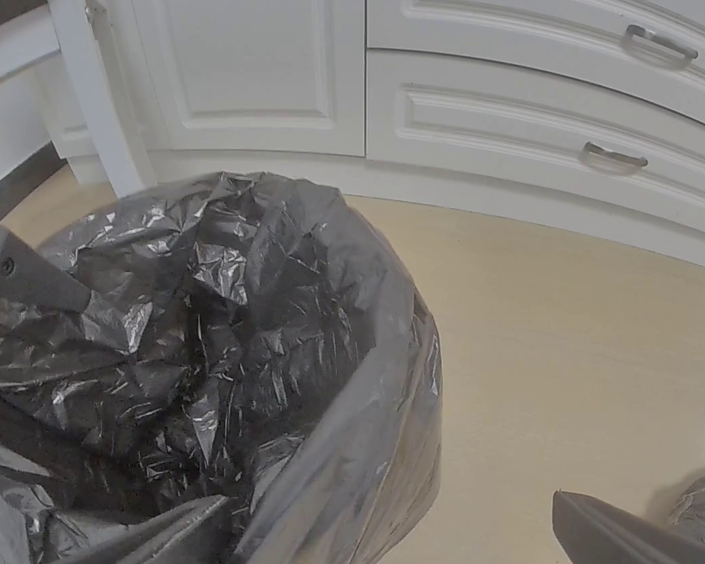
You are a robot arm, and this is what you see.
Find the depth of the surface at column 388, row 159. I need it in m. Roughly 0.583 metres
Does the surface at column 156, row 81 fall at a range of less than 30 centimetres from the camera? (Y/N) N
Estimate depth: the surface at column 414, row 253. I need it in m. Roughly 0.539 metres
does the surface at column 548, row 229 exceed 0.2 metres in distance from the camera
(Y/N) Y
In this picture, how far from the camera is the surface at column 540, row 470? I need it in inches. Roughly 11.6 inches
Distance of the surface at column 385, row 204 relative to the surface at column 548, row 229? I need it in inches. Roughly 12.0 inches
